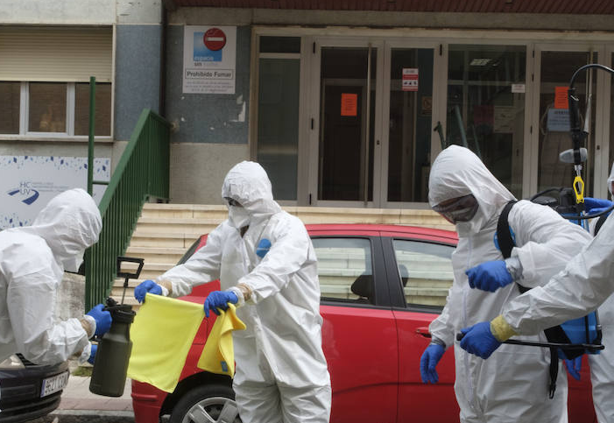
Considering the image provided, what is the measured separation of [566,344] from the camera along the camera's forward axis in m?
3.40

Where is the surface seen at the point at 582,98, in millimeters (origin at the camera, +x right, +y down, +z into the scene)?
(3870, -1585, 13496)

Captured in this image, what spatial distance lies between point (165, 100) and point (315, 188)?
7.77 feet

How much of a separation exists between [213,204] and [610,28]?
19.1ft

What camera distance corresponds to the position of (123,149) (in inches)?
496

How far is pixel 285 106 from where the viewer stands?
43.5 ft

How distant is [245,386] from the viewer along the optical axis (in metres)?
4.81

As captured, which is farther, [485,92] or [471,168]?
[485,92]

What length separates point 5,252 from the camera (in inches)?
142

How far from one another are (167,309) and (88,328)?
1011mm

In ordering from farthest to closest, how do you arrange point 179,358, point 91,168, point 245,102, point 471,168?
point 245,102 > point 91,168 > point 179,358 > point 471,168

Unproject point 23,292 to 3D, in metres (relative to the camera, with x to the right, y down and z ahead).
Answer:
(-1.07, 0.31, 3.56)

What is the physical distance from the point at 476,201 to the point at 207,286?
2741 mm

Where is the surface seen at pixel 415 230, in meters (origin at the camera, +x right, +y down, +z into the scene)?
(0.70, 0.13, 6.15)

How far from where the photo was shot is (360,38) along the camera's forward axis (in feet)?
43.0

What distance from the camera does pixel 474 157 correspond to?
154 inches

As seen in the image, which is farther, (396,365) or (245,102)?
(245,102)

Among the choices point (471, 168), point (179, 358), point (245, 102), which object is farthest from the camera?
point (245, 102)

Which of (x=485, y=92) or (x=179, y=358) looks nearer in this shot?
(x=179, y=358)

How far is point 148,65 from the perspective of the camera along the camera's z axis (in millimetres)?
12813

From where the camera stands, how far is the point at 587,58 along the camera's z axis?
1316 centimetres

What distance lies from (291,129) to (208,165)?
4.20 ft

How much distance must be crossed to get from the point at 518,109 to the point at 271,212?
8.95 m
